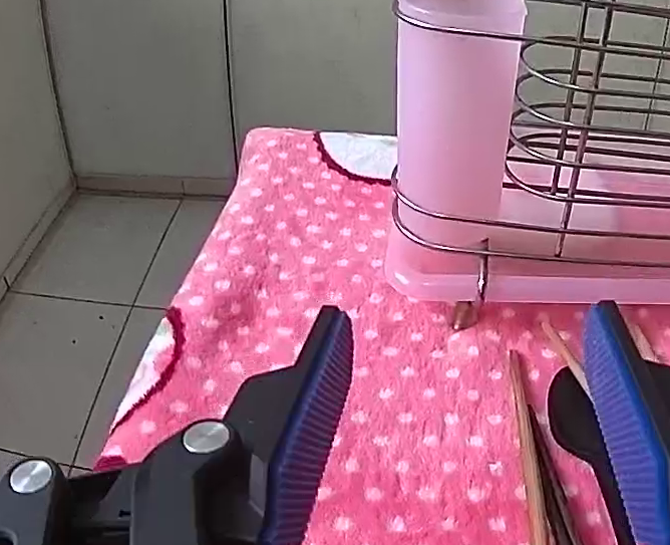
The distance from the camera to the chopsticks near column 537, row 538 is 8.9 in.
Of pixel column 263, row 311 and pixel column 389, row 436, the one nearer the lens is pixel column 389, row 436.
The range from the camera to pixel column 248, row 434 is 3.5 in.
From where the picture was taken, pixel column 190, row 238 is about 46.6 in away.
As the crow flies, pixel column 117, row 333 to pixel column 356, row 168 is 27.5 in.
